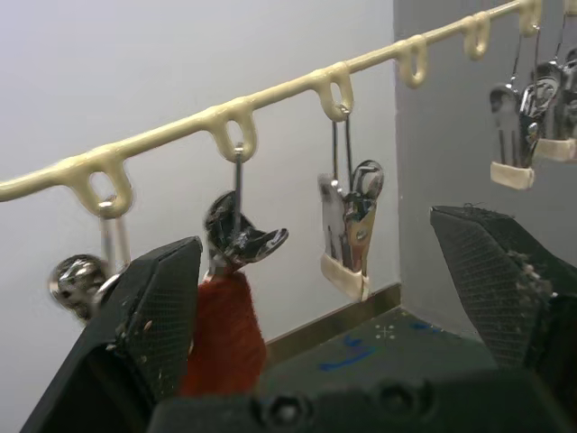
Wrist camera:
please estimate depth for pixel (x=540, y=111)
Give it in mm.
187
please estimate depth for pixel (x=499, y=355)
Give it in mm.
75
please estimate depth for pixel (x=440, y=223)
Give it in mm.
106
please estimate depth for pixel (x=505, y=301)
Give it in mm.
72
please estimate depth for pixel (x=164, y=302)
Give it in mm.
79
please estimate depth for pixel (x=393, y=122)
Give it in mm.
905
